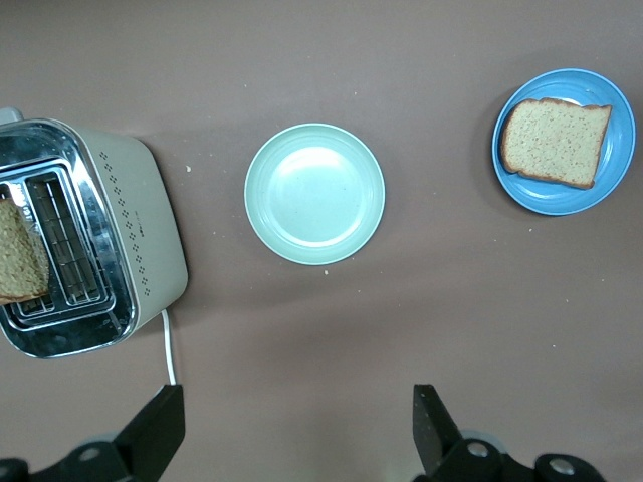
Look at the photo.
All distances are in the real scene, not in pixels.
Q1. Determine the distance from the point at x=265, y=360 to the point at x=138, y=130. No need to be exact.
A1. 0.40 m

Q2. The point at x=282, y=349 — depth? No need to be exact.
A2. 0.61 m

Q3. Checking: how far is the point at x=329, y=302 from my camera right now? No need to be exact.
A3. 0.60 m

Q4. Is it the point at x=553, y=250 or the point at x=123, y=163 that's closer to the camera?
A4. the point at x=123, y=163

